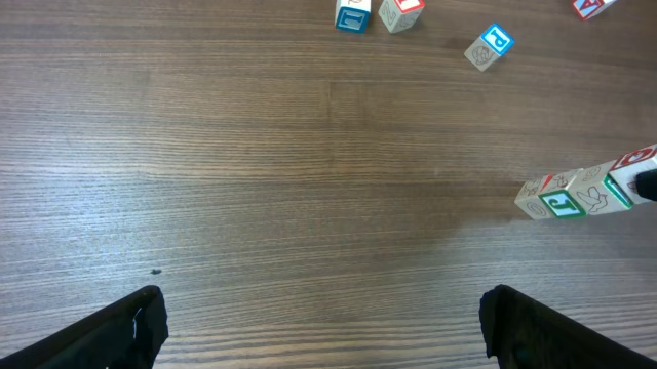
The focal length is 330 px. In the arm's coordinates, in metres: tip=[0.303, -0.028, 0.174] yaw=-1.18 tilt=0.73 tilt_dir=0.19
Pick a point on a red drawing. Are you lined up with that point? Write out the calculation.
Red drawing: at (632, 158)
Spot straight below the gripper: (286, 283)
Error right in the image ≈ 0.244 m
Error up in the image ≈ 0.092 m
Image right, in the arm's axes = (cos(yaw), sin(yaw)) = (cos(-1.18), sin(-1.18)) = (0.381, -0.925)
Image up, in the arm's axes = (-sin(yaw), cos(yaw)) = (0.925, 0.381)
Move = error right × image right + error up × image up = 0.244 × (0.381, -0.925) + 0.092 × (0.925, 0.381) = (0.178, -0.191) m
Target = tip + move = (0.303, -0.028) + (0.178, -0.191) = (0.481, -0.219) m
Distance to move = √(0.178² + (-0.191)²) = 0.261 m
Lined up (within 0.02 m)? 0.261 ≥ 0.02, so no
